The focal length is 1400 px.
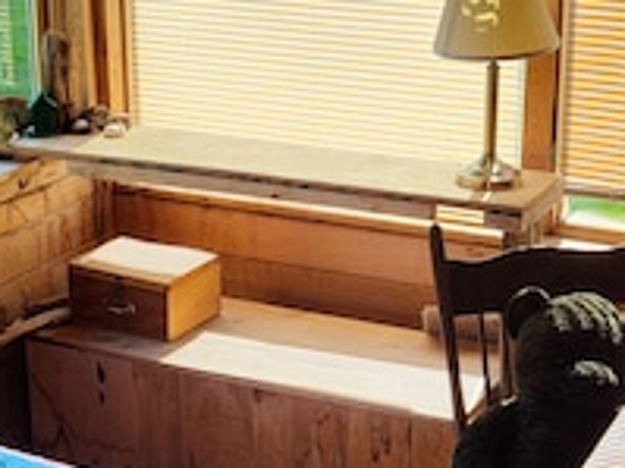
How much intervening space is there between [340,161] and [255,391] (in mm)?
586

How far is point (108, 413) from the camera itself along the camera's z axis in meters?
3.38

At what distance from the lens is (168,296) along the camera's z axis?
3311 mm

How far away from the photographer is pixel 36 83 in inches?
143

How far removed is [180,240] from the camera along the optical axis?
372 centimetres

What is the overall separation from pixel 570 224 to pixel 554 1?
0.52 metres

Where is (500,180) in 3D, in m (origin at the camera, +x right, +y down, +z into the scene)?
(0.41, -0.12, 3.08)

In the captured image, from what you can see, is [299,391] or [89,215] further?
[89,215]

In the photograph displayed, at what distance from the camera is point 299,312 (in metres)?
3.53

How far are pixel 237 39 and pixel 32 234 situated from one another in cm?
71

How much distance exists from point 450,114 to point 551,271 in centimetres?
71

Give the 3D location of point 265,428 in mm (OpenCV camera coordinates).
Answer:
(-107, 442, 3189)

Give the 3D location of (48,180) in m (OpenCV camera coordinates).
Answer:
(-0.67, -0.14, 3.57)

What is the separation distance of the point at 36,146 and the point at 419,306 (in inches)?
40.1

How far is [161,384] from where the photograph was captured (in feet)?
10.7

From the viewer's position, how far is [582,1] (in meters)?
3.07

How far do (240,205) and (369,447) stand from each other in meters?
0.78

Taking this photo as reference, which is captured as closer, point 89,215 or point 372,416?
point 372,416

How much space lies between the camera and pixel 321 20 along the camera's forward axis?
337 centimetres

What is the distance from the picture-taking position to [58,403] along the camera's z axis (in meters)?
3.44
